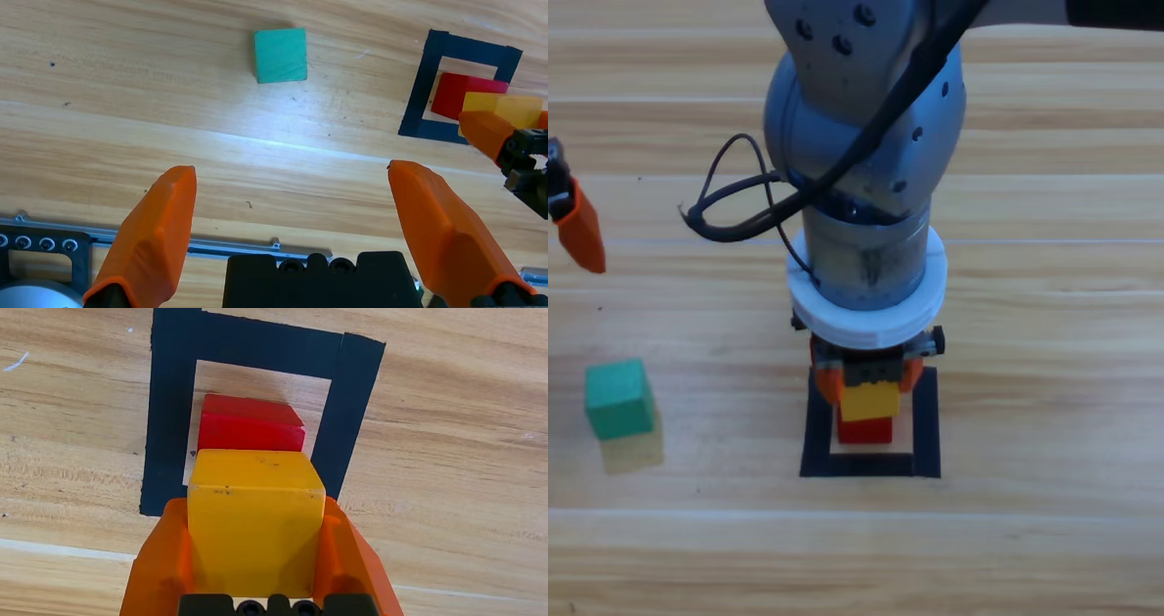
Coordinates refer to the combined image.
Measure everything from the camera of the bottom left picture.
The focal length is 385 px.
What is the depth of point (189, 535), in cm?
11.7
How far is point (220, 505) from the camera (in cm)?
11.2
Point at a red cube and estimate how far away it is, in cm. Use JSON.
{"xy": [249, 423], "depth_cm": 14.3}
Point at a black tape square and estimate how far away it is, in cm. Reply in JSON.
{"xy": [174, 412], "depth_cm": 18.1}
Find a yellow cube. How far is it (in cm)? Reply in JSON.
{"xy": [256, 512], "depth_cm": 11.3}
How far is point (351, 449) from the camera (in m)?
0.191
